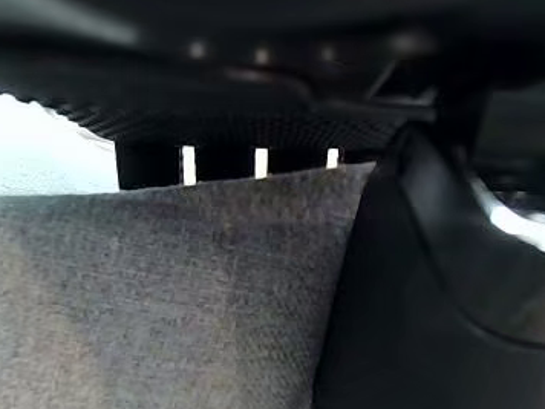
measured distance pixel (280, 144) to pixel (65, 327) (m): 0.041
pixel (322, 123) distance from lens (m): 0.067
pixel (332, 140) camera depth (m): 0.069
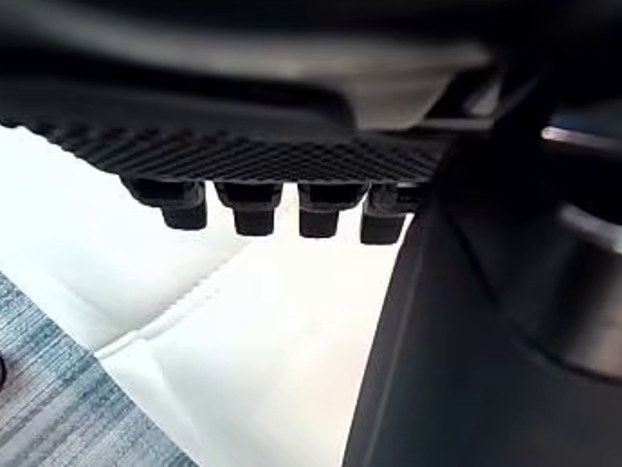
measured distance pixel (2, 424) to pixel (415, 318) (m): 0.596
pixel (13, 402) distance from lens (m): 0.530
pixel (2, 424) camera depth (m): 0.520
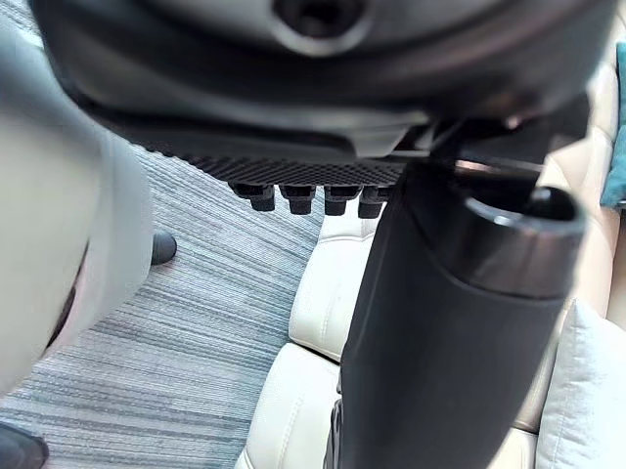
measured distance pixel (607, 417) to pixel (564, 287) (m): 0.522
pixel (564, 287) distance from lens (m): 0.048
pixel (318, 169) camera depth (m): 0.071
